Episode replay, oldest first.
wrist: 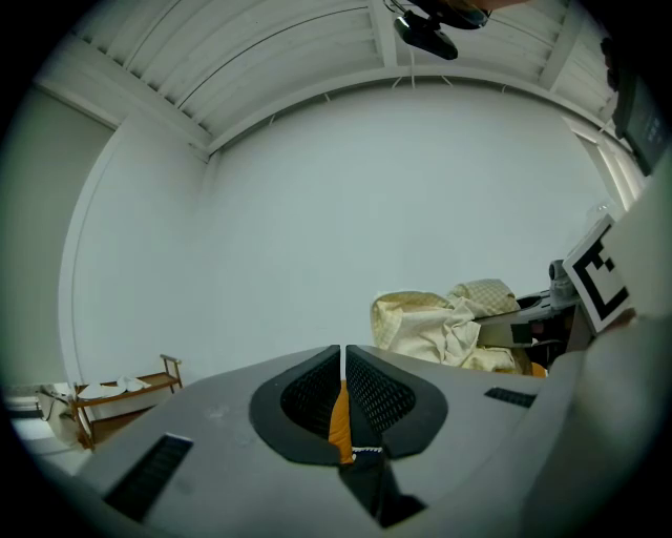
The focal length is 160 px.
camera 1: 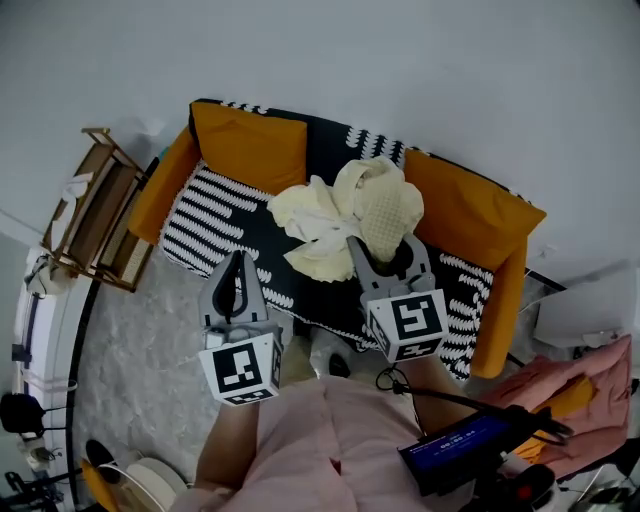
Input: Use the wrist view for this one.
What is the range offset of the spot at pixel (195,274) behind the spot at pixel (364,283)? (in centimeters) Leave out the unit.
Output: 30.9
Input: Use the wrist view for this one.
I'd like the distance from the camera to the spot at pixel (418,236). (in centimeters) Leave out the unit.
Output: 71.3
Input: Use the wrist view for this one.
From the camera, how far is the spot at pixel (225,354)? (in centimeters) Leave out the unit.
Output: 89.8
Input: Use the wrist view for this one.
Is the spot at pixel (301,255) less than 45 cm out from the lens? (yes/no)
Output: No.
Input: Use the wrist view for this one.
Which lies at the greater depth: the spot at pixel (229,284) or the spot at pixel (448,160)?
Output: spot at pixel (229,284)
